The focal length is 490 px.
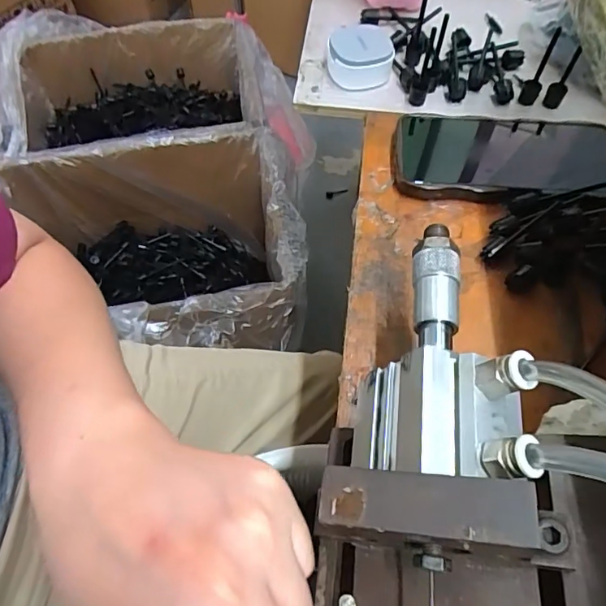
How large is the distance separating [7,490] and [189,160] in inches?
22.83

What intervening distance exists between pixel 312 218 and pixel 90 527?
1143mm

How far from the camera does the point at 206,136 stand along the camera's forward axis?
30.47 inches

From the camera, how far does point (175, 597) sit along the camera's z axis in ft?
0.43

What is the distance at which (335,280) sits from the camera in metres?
1.30

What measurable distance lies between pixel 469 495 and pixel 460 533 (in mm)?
12

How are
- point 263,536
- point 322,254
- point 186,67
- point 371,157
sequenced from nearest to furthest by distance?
point 263,536
point 371,157
point 186,67
point 322,254

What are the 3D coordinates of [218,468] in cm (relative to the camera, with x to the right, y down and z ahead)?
(-2.9, 5.6, 16.6)

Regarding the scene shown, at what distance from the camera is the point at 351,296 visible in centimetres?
31.8

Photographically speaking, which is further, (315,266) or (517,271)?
(315,266)

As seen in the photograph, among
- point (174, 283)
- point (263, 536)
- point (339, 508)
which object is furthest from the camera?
point (174, 283)

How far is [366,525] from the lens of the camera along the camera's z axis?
163 mm

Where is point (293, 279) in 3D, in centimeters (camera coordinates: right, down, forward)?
(-1.2, -3.1, 62.2)

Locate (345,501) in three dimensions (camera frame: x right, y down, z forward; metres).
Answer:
(0.015, 0.069, 0.169)

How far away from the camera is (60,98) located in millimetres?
1020

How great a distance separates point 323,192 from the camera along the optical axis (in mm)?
1277

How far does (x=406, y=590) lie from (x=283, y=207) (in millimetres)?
552

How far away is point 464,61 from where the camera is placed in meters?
0.43

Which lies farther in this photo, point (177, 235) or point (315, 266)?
point (315, 266)

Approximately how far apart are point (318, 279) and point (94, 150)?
26.91 inches

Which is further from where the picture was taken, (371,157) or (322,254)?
(322,254)

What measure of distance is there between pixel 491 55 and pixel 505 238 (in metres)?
0.21

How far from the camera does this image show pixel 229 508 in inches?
5.90
